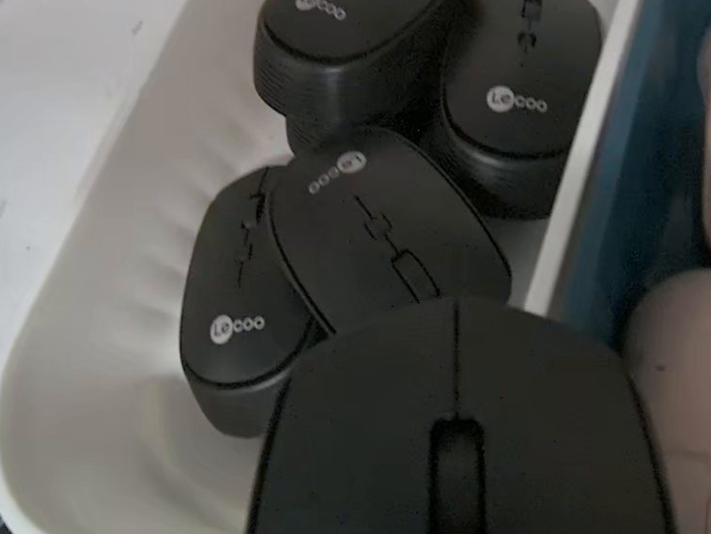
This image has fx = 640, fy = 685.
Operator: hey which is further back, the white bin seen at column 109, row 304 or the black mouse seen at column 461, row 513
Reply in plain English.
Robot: Of the white bin seen at column 109, row 304 and the black mouse seen at column 461, row 513, the camera is farther from the white bin.
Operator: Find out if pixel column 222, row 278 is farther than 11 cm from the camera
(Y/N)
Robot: Y.
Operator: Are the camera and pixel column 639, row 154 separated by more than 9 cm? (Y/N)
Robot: Y.
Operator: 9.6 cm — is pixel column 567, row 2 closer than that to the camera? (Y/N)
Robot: N.
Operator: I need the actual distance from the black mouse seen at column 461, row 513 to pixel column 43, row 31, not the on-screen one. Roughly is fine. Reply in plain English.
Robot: Measured in 3D, the distance from the black mouse seen at column 461, row 513 to pixel column 43, row 31 is 38 cm.
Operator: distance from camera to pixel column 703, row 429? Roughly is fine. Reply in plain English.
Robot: In this image, the depth of pixel column 703, row 429 is roughly 16 cm.
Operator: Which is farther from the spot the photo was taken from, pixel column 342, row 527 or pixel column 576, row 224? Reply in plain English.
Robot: Between pixel column 342, row 527 and pixel column 576, row 224, the more distant from the lens is pixel column 576, row 224.
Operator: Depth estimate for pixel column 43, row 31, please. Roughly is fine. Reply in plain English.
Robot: Measured from the camera, pixel column 43, row 31 is 38 cm away.
